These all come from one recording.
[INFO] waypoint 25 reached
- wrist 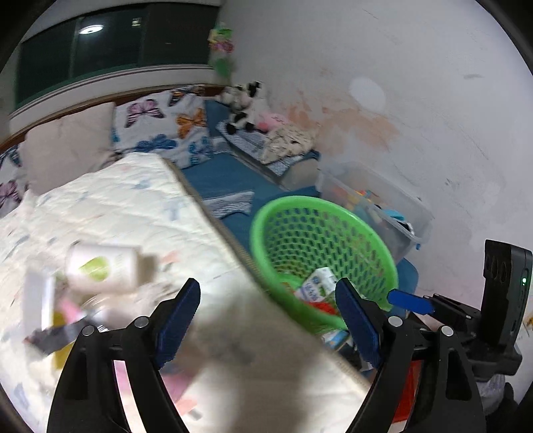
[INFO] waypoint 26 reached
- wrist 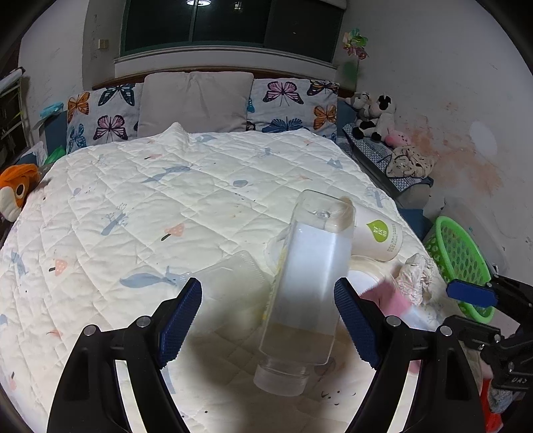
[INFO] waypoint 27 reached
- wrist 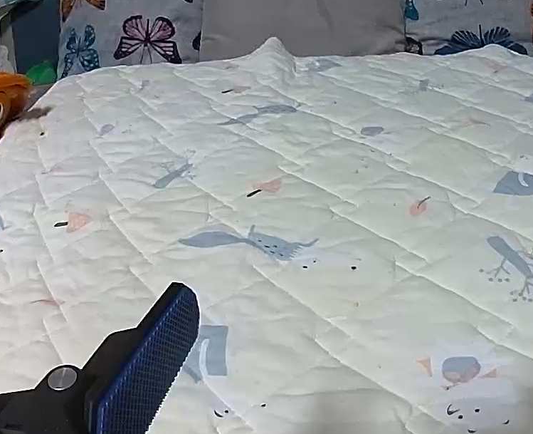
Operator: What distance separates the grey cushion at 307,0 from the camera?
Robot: 107.9cm.
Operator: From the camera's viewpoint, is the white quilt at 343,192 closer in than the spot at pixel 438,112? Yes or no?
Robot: yes
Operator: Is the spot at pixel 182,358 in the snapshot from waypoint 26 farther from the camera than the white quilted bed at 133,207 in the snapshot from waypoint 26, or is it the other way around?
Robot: The white quilted bed at 133,207 in the snapshot from waypoint 26 is more distant.
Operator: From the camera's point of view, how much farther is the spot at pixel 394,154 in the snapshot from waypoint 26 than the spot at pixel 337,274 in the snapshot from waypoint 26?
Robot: Just about 78.3cm.
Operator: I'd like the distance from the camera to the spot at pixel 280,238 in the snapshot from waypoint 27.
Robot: About 32.4cm.
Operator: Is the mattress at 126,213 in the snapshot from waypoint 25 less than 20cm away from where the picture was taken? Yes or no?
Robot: no
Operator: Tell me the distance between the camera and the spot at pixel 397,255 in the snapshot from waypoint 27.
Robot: Around 29.4cm.
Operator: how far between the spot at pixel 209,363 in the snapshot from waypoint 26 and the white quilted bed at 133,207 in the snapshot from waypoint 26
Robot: Somewhere around 22.7cm.
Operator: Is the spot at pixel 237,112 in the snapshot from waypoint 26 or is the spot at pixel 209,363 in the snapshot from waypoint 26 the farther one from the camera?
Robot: The spot at pixel 237,112 in the snapshot from waypoint 26, I'd say.
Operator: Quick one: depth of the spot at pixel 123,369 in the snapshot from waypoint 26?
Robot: Estimated at 11.3cm.
